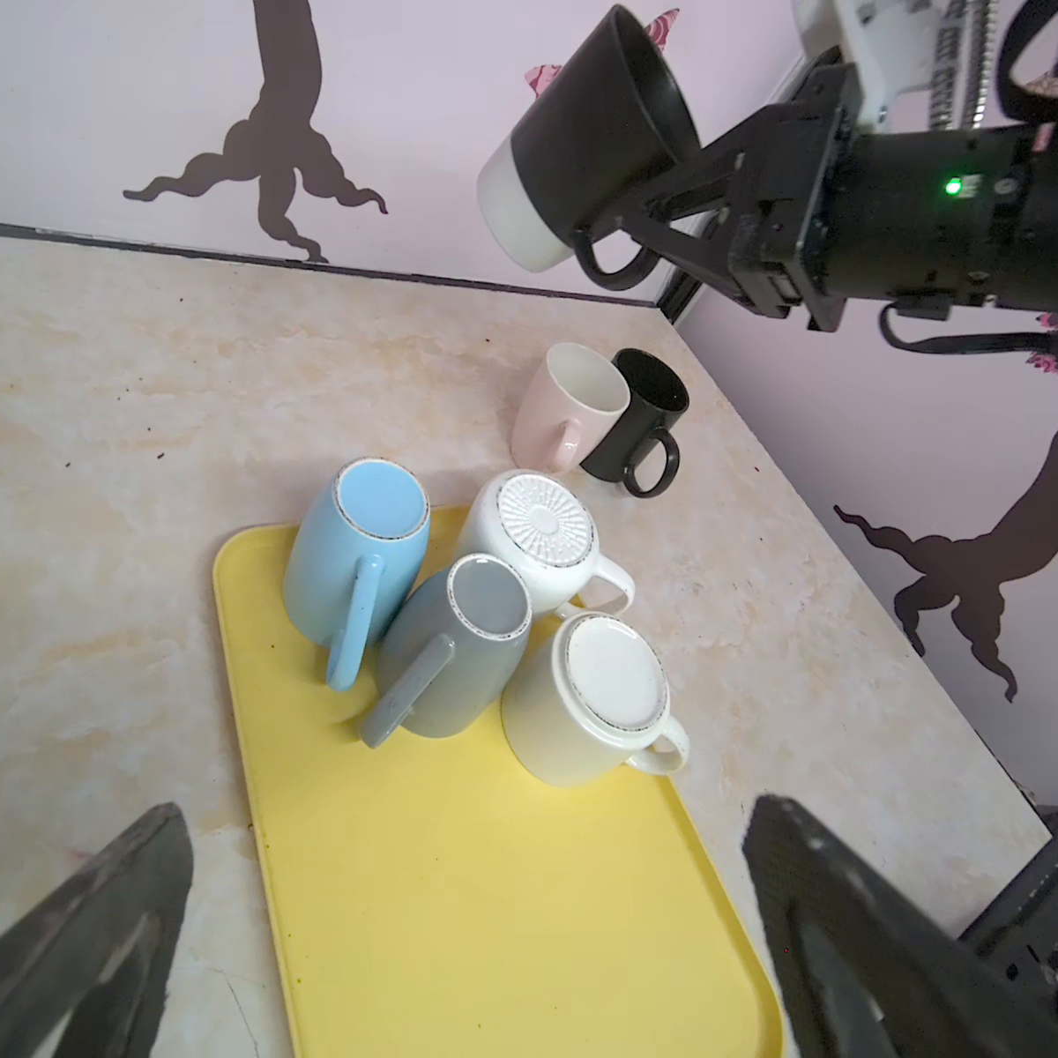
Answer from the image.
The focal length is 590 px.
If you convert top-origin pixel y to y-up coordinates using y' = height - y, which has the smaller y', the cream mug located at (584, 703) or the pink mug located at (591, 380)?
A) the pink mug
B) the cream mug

B) the cream mug

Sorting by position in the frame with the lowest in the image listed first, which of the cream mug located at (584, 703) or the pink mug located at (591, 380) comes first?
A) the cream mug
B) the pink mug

A) the cream mug

